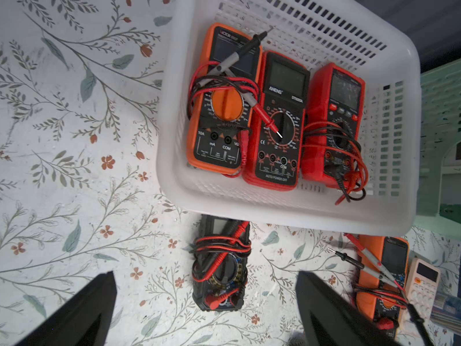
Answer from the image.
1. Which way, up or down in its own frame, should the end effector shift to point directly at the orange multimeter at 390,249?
down
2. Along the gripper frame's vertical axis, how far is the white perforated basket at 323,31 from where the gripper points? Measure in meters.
up by 0.13 meters
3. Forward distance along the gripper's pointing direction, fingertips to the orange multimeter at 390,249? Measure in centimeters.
19 centimeters
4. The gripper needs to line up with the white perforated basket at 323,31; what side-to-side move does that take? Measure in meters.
right by 0.17 meters
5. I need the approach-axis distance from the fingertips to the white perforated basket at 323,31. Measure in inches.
10 inches
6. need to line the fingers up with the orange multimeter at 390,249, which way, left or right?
right
